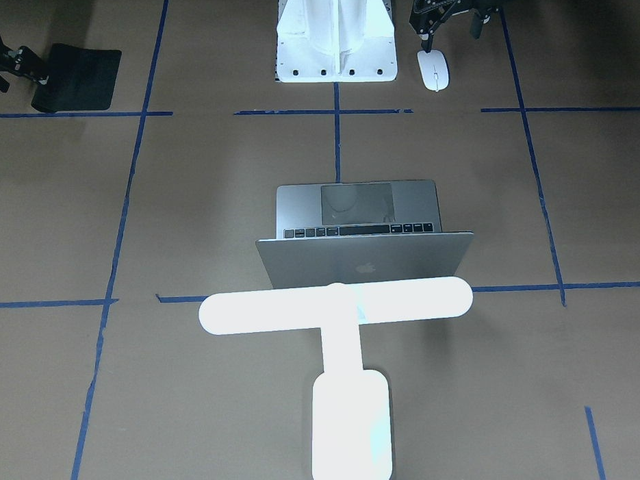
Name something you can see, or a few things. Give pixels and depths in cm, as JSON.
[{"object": "grey laptop", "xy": [336, 231], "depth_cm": 87.3}, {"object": "black mouse pad", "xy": [73, 78], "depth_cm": 100.2}, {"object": "white computer mouse", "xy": [433, 65], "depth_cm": 102.7}, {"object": "white desk lamp", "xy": [352, 427], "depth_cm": 42.7}, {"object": "blue tape line", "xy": [337, 141], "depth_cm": 96.5}]
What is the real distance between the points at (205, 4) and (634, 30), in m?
1.024
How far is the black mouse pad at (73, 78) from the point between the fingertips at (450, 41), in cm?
79.4
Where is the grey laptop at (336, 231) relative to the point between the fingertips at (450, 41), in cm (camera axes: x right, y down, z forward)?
-19.4, 31.1, 9.7
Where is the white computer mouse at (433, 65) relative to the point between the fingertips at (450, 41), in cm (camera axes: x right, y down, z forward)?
0.6, -5.2, 25.1
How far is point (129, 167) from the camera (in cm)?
92.3
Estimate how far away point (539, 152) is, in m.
0.976
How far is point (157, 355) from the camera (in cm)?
78.1
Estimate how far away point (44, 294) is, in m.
0.814
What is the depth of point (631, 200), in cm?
93.9
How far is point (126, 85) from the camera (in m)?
1.006
